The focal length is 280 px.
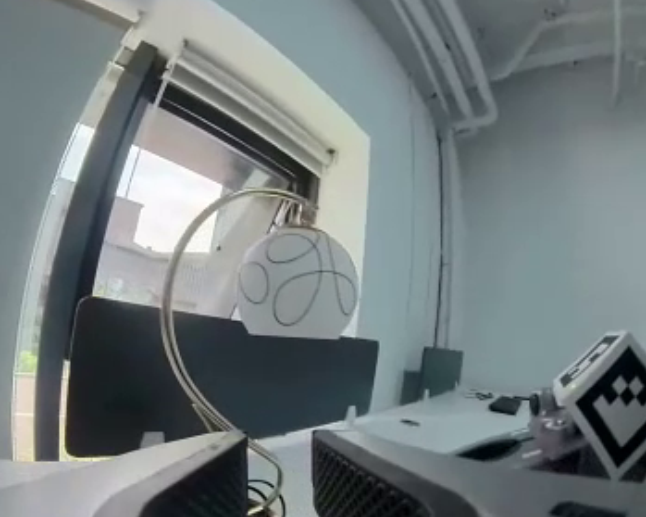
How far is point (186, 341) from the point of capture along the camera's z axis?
1.272 feet

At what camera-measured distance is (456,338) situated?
1.749m

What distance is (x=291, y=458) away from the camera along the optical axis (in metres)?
0.448

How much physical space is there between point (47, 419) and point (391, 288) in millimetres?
1198

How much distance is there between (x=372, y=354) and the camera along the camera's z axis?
2.686 feet

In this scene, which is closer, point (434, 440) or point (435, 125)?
point (434, 440)

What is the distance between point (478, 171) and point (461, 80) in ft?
2.189

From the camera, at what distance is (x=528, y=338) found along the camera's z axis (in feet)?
5.229

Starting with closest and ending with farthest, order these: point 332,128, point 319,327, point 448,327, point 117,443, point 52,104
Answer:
point 319,327, point 117,443, point 52,104, point 332,128, point 448,327

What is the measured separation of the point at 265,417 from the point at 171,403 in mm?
207

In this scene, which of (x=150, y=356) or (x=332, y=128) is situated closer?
(x=150, y=356)

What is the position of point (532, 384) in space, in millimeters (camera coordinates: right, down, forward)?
(1354, 741, 1493)

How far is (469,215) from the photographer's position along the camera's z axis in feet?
6.621

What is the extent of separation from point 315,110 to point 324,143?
187 mm

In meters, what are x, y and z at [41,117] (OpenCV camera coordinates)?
(-0.540, -0.310, 0.370)

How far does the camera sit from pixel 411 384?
1.257 m

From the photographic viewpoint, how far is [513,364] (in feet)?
5.214

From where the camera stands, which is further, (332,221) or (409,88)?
(409,88)

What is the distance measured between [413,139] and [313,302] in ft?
5.261

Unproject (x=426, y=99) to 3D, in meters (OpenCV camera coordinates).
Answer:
(0.786, -1.184, 1.964)

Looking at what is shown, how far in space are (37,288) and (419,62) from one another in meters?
2.242

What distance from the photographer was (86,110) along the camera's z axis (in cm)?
45.2

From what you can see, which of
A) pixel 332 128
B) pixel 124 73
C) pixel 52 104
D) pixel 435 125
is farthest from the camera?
pixel 435 125
